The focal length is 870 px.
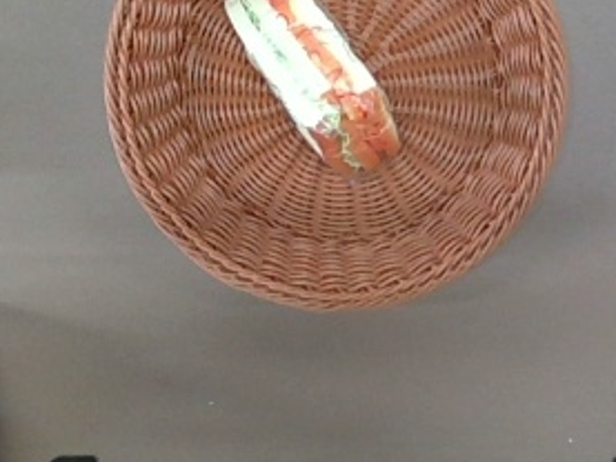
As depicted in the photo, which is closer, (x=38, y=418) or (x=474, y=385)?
(x=474, y=385)

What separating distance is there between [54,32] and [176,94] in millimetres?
98

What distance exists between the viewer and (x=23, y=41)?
0.619m

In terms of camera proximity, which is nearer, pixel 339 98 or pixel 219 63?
pixel 339 98

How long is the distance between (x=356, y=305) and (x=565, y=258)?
162 mm

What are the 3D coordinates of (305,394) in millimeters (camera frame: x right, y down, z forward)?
(0, 123, 662)

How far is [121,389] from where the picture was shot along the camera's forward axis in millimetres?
677

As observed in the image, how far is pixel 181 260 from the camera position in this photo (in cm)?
64.6

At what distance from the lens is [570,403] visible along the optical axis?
641 mm

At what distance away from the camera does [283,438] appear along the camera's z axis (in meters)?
0.673

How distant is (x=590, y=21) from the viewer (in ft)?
1.871

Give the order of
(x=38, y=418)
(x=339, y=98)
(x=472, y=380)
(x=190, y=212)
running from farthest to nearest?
(x=38, y=418) → (x=472, y=380) → (x=190, y=212) → (x=339, y=98)

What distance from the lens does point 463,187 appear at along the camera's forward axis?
0.589 metres

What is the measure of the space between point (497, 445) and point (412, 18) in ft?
1.075

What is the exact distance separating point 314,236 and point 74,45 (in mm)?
211

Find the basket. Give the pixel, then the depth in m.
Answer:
(187, 196), 0.593 m

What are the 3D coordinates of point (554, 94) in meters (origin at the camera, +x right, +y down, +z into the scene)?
(0.157, -0.087, 0.533)

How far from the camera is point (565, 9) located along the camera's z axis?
571 mm
